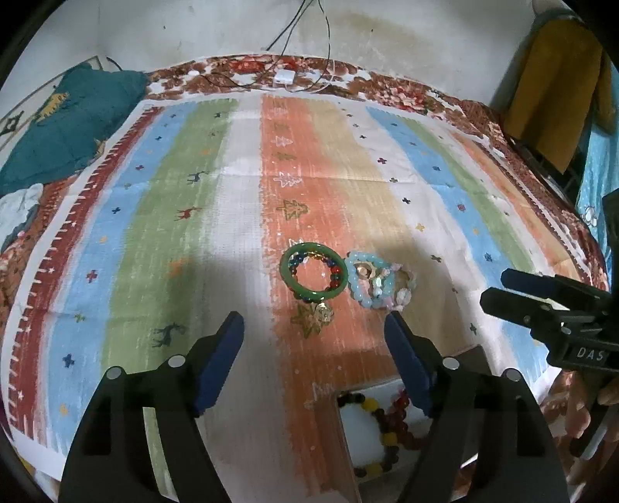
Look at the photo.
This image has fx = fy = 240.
- Which object, pixel (112, 247) or pixel (454, 227), has more distance to the camera?
- pixel (454, 227)
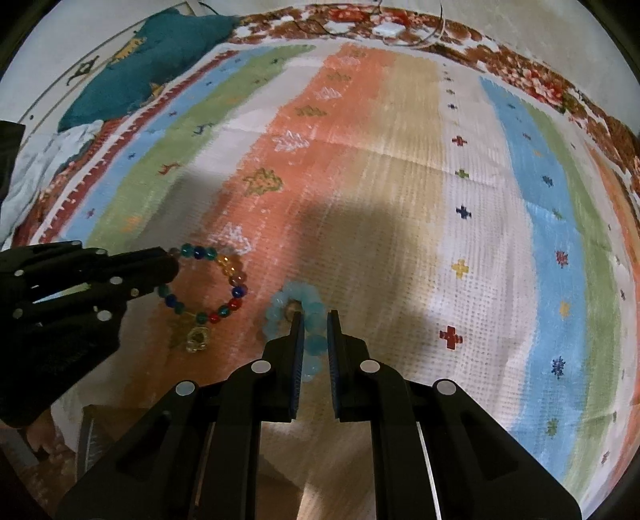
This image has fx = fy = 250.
- Which object, pixel (393, 181) or pixel (501, 272), has more distance to the camera?
- pixel (393, 181)
